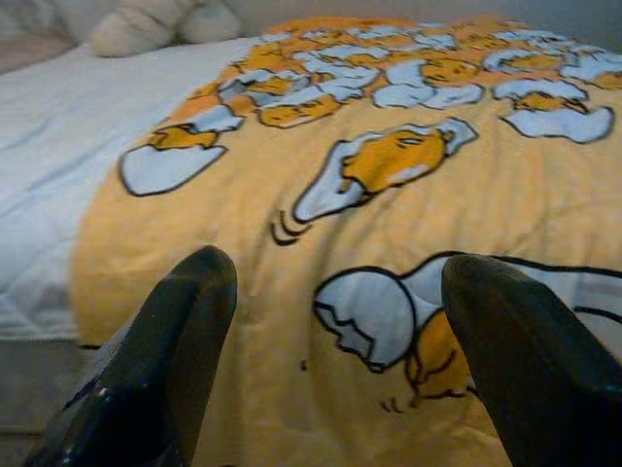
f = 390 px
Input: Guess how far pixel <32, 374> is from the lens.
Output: About 443 millimetres.
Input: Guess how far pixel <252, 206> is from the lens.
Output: About 384 millimetres.
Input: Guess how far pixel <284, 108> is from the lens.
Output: About 599 millimetres.
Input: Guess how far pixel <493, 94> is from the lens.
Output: About 568 millimetres.
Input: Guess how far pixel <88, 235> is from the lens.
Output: About 407 millimetres.
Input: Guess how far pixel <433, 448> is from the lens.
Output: About 405 millimetres.
